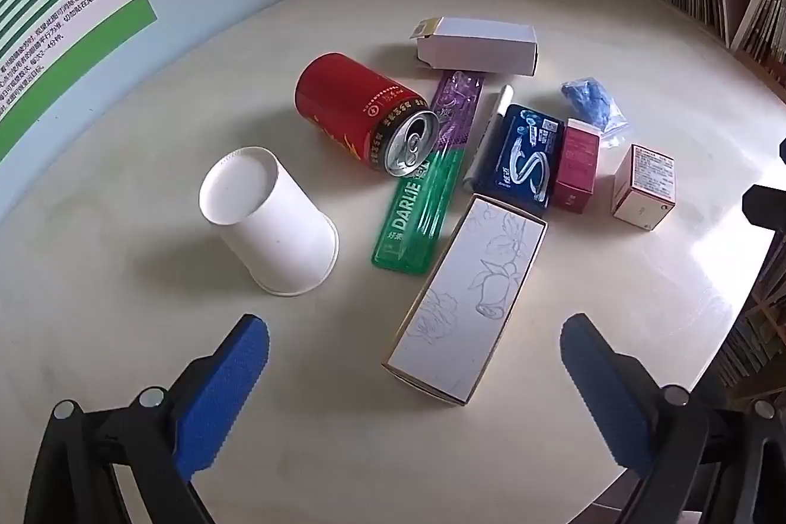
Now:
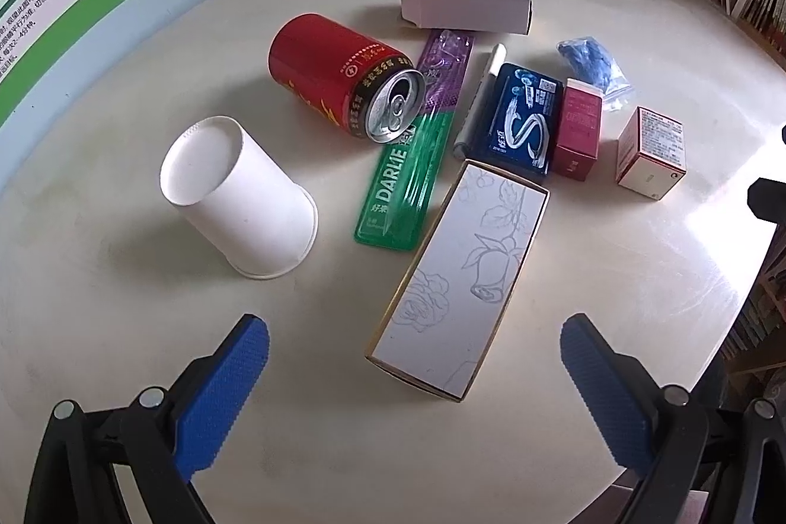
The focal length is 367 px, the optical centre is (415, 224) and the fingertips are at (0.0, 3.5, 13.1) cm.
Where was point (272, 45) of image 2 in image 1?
[299, 82]
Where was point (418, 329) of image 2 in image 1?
[428, 341]
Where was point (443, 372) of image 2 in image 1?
[450, 378]
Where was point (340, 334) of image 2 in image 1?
[356, 346]
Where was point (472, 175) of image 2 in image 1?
[479, 207]
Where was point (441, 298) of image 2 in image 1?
[449, 315]
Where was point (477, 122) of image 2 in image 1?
[485, 159]
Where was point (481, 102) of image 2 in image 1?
[488, 141]
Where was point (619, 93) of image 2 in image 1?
[617, 131]
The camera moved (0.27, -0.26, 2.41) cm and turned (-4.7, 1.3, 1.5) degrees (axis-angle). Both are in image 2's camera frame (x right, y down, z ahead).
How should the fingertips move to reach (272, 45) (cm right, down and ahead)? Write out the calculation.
Match in image 1: (299, 82)
Lens distortion: too large to triangulate
Depth ~ 22.9 cm
Right of the camera ~ -10.3 cm
Down from the camera ~ -13.0 cm
From the fingertips = (right, down, depth) - fingertips = (-10.3, -13.0, 22.9) - (0.0, 3.5, 13.1) = (-10.3, -16.5, 9.8) cm
Between the fingers? no
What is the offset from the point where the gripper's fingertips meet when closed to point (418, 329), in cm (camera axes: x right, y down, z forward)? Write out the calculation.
Match in image 1: (428, 341)
Lens distortion: too large to triangulate
Depth ~ 15.3 cm
Right of the camera = (x - centre x) * depth / focal length = (418 - 415) * 15.3 / 367 = 0.1 cm
Down from the camera = (y - centre y) * depth / focal length = (329 - 224) * 15.3 / 367 = 4.4 cm
From the fingertips = (right, down, depth) - fingertips = (0.1, 4.4, 15.3) - (0.0, 3.5, 13.1) = (0.1, 0.9, 2.2) cm
Between the fingers? no
